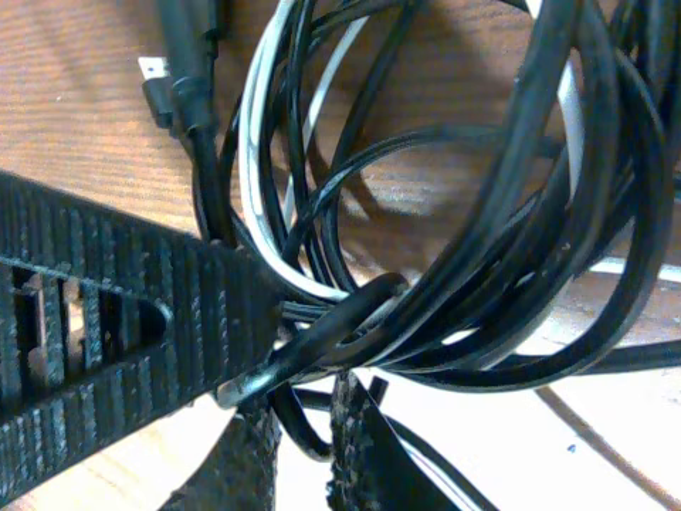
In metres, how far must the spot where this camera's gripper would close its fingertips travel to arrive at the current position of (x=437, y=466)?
0.07

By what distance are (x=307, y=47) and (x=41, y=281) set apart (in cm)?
10.3

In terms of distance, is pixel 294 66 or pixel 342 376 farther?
pixel 294 66

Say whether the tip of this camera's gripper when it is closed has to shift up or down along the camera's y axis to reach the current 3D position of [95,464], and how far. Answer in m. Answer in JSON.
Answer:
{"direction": "down", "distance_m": 0.071}

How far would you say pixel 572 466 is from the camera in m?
0.13

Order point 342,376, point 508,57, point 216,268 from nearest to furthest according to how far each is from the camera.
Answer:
1. point 216,268
2. point 342,376
3. point 508,57

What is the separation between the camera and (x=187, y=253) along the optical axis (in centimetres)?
5.8

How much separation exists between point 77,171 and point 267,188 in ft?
0.38

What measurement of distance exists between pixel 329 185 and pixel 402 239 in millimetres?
27

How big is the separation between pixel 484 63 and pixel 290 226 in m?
0.07

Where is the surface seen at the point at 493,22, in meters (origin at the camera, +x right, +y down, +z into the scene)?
(0.039, -0.060, 0.121)

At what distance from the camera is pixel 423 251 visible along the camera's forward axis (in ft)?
0.45

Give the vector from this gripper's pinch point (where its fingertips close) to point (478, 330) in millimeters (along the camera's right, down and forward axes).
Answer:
(37, -20, 0)

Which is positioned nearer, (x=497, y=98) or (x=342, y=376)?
(x=342, y=376)

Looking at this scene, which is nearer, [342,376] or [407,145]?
[342,376]

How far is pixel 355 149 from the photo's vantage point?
139 millimetres

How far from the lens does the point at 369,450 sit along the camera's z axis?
0.213 ft

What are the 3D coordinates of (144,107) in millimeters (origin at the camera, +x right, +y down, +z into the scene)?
(-77, -59, 174)

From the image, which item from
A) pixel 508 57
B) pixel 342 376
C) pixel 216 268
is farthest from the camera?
pixel 508 57

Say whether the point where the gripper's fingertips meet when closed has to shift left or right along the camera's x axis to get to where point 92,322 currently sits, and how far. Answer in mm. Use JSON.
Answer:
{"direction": "left", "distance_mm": 20}

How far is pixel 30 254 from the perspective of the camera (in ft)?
0.16

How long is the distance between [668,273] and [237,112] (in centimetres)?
12.2

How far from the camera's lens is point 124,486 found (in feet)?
0.69

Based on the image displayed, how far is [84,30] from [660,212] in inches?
8.22

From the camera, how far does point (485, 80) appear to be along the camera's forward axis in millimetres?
124

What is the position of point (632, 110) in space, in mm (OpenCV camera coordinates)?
(50, -25, 84)

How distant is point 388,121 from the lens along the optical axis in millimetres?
136
